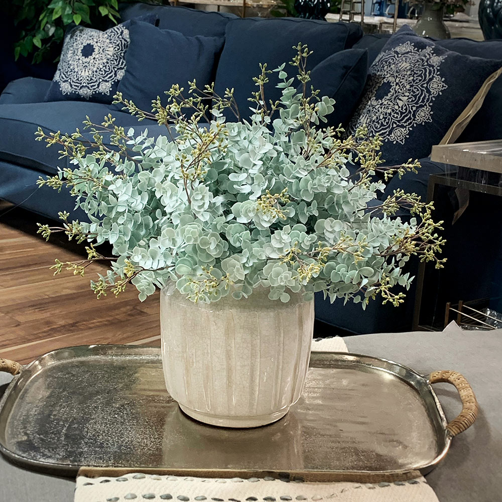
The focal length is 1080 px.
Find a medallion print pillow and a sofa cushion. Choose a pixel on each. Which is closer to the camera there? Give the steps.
Medallion print pillow: pixel (91, 64), depth ~ 458.6 cm
Sofa cushion: pixel (274, 51), depth ~ 397.1 cm
Depths: 397.1 < 458.6
Answer: sofa cushion
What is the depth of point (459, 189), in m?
2.850
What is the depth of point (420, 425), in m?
1.860
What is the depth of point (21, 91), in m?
4.698
